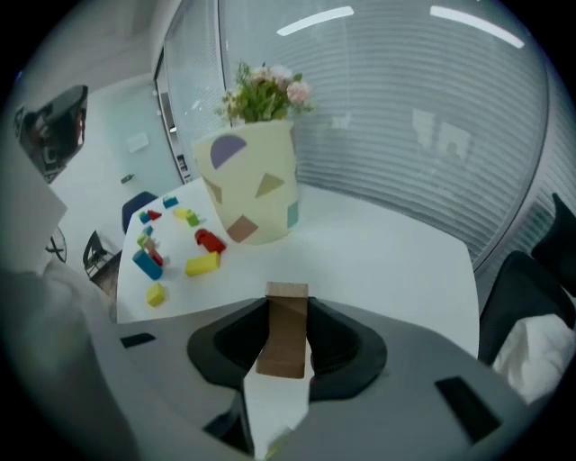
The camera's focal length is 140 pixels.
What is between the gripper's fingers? The gripper is holding a brown rectangular block between its dark fingers.
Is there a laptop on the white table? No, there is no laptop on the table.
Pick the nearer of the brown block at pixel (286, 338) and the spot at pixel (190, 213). the brown block at pixel (286, 338)
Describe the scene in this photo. A gripper is in front of a white table in a bright room with glass partitions and blinds. On the table are a large cream container decorated with colored shapes, with flowers showing above it, and a scatter of small red, blue, green and yellow pieces. Dark chairs stand around the room, and something white lies on the one at the right.
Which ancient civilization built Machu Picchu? The Inca
